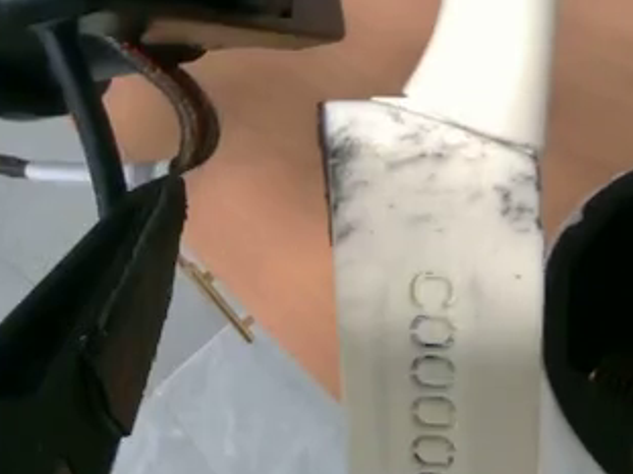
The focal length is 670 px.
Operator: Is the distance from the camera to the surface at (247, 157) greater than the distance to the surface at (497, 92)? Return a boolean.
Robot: True
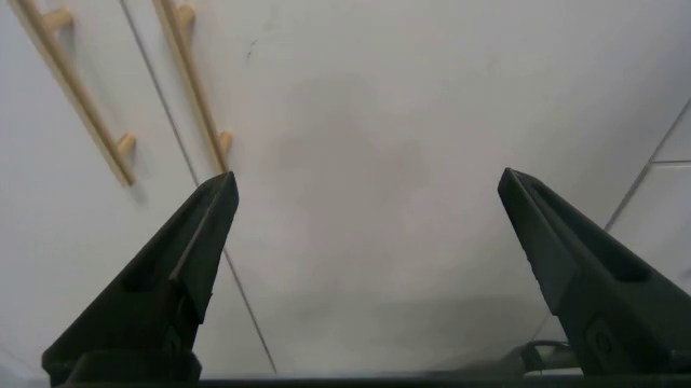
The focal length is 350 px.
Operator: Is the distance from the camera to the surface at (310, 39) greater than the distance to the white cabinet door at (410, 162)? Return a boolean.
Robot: False
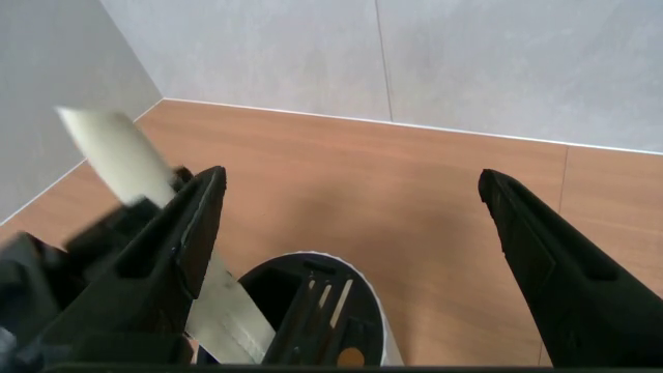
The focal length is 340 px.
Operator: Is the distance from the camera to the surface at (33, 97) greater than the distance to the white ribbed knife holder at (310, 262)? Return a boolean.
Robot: True
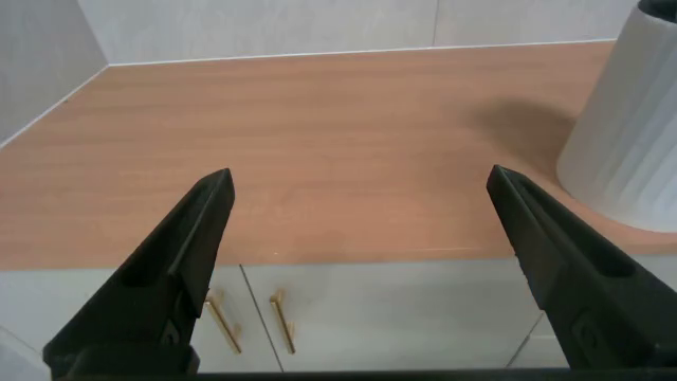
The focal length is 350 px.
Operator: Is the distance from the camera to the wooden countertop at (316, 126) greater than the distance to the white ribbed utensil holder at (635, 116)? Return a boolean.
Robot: True
